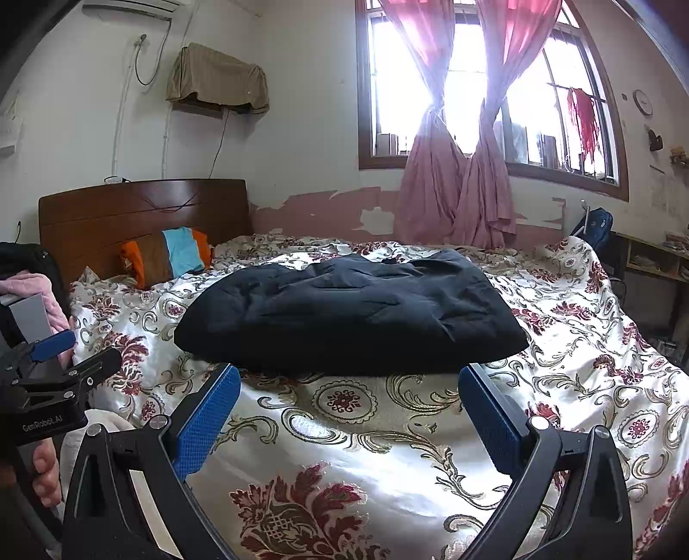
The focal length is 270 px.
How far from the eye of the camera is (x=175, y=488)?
3.9 cm

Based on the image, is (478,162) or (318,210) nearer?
(478,162)

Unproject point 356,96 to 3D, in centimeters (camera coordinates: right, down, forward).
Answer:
(6.3, -122.5, 134.0)

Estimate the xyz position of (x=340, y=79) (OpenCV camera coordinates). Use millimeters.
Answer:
(-39, -1386, 1329)

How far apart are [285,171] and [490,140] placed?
51.99 inches

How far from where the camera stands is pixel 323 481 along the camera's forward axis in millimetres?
189

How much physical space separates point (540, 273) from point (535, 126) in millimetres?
929

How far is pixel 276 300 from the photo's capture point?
15.32 inches

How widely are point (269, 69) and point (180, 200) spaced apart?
127.4 centimetres

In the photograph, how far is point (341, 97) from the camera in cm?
137.1

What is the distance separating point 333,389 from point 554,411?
306mm

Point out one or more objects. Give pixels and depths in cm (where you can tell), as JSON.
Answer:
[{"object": "dark garment", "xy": [349, 315], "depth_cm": 33.0}, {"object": "window", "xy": [474, 86]}]

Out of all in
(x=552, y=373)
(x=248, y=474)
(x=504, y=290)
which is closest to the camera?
(x=248, y=474)

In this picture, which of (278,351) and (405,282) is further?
(405,282)

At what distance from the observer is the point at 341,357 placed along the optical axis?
327 millimetres

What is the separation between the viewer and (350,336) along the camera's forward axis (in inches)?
12.63

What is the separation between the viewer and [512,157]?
1.132m

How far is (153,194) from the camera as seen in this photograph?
1067mm
